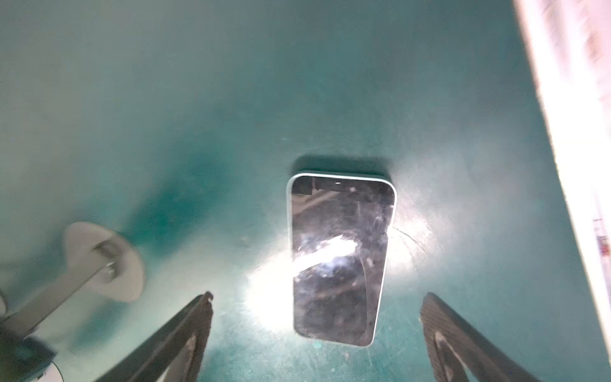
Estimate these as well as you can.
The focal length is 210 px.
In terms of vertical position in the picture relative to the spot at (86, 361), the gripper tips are further up.
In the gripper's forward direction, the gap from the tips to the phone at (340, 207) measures 6.7 centimeters.
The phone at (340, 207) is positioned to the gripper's right.
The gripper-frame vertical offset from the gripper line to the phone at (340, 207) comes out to 0.7 centimeters up.
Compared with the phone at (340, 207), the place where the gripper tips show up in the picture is lower.
